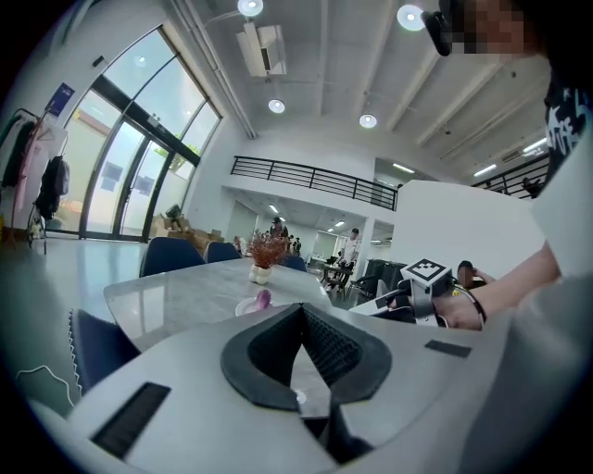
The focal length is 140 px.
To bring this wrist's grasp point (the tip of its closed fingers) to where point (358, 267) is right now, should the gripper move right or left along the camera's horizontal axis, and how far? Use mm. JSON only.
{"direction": "right", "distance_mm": 1903}

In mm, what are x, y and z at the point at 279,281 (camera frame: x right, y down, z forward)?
(-111, 267, 791)

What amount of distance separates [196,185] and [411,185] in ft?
21.647

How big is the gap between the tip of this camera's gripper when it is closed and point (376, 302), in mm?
164

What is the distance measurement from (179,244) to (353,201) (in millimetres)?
4545

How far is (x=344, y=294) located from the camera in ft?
10.233

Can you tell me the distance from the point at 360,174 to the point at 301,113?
3459mm

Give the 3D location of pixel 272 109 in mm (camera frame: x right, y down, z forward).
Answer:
(-834, -4142, 3626)

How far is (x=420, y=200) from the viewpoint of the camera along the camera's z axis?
3207 millimetres

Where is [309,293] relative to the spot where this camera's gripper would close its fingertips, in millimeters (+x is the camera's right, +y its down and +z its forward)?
(53, 253, 601)

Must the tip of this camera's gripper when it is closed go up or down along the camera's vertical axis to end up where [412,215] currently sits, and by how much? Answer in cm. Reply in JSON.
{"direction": "up", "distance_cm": 67.3}

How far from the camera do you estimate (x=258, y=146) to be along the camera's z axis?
4.863 meters

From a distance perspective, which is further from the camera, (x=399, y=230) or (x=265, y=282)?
(x=399, y=230)

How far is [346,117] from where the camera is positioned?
4424 millimetres

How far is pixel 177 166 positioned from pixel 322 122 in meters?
5.348

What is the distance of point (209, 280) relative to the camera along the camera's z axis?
20.53 inches

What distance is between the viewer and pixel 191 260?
2.230 ft

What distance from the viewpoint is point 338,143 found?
15.240ft

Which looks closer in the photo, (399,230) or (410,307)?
(410,307)

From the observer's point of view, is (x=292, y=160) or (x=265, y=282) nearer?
(x=265, y=282)

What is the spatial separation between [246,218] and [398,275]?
667.3cm

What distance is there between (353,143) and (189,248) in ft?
19.719

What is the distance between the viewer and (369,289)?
333.1 centimetres

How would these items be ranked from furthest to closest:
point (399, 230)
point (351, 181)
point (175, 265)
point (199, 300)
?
point (351, 181), point (399, 230), point (175, 265), point (199, 300)

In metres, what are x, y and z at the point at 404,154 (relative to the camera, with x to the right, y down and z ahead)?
(4.306, -3.348, 4.424)

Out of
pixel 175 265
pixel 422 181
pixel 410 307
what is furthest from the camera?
pixel 422 181

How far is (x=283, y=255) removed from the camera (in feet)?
2.275
